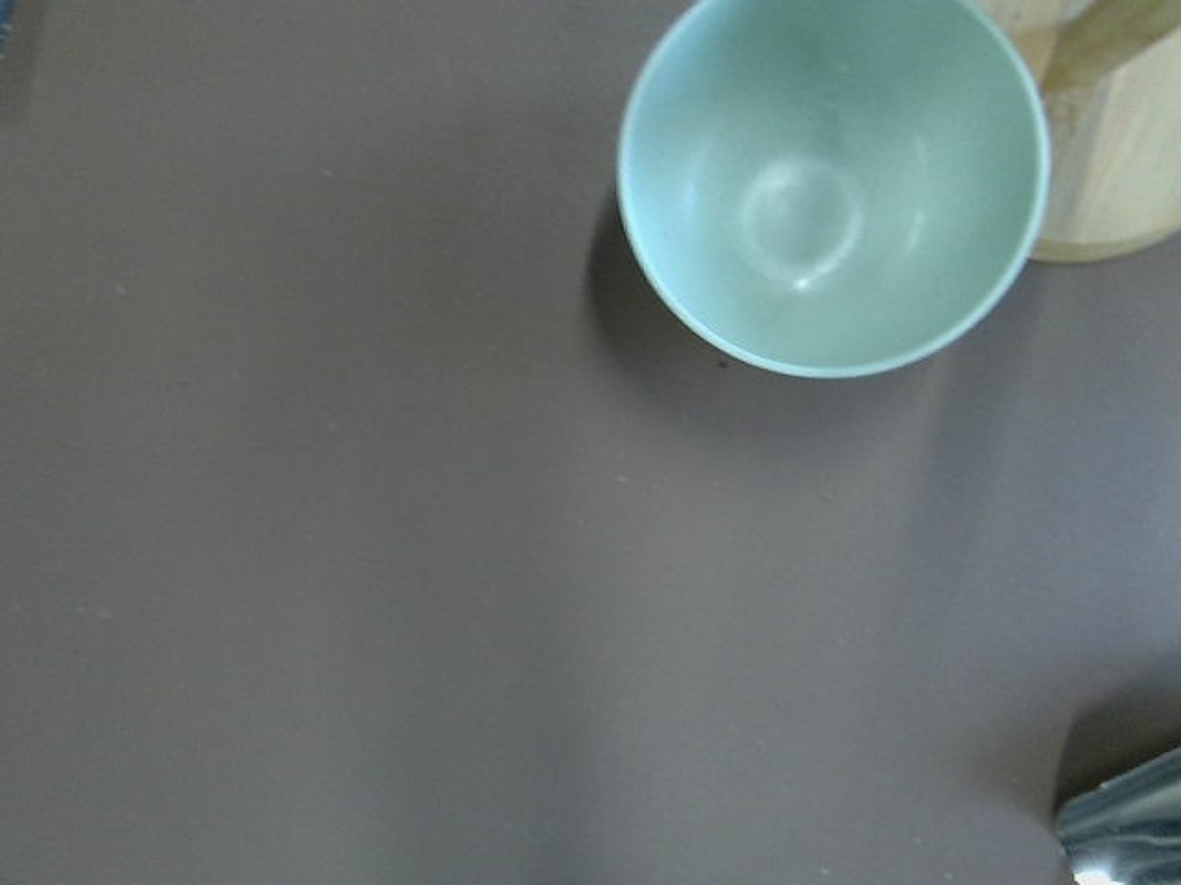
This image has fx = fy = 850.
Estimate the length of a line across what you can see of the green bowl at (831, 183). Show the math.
True span ≈ 13.4 cm
Edges: (619, 189), (1047, 189)
Apparent span = 1047 - 619 = 428 px
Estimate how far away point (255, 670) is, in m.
0.33
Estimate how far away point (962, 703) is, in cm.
33.0
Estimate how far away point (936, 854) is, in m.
0.33
